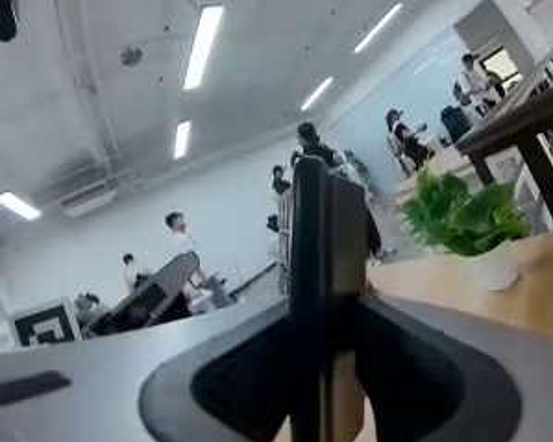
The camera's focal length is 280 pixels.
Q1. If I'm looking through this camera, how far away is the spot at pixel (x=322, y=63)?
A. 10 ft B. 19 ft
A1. B

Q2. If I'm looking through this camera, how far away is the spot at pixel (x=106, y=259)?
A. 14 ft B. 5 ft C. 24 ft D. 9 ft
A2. A

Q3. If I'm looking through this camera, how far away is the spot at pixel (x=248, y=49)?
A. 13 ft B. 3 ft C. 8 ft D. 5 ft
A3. A

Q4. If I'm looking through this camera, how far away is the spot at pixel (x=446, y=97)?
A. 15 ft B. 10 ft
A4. A

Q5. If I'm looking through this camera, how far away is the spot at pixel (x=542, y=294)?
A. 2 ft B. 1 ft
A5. B

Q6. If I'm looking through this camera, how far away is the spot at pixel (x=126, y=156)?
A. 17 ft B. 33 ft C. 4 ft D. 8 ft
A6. A

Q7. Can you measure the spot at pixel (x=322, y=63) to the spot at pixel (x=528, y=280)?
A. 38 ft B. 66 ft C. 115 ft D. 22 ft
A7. D

